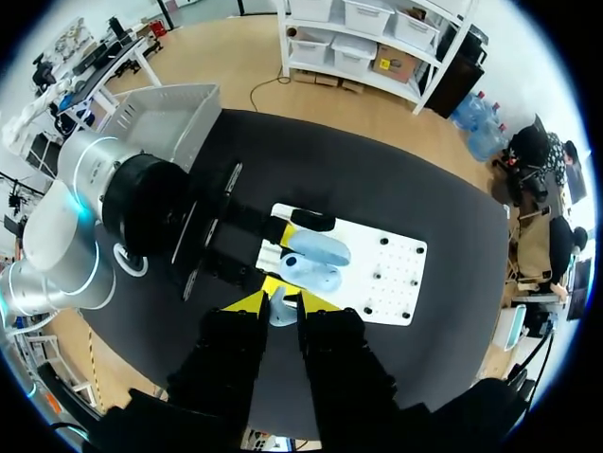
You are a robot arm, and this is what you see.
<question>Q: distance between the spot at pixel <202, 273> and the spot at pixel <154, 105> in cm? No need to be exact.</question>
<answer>48 centimeters</answer>
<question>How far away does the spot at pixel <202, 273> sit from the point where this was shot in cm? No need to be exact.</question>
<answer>31 centimeters</answer>
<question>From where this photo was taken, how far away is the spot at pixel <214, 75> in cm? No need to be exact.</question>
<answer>137 centimeters</answer>
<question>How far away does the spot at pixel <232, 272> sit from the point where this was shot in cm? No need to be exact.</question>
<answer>15 centimeters</answer>
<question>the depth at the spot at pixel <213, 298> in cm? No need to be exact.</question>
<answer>30 centimeters</answer>
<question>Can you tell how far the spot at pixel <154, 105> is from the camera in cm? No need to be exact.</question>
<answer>37 centimeters</answer>
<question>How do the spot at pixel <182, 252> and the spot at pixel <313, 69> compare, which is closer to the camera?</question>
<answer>the spot at pixel <182, 252></answer>
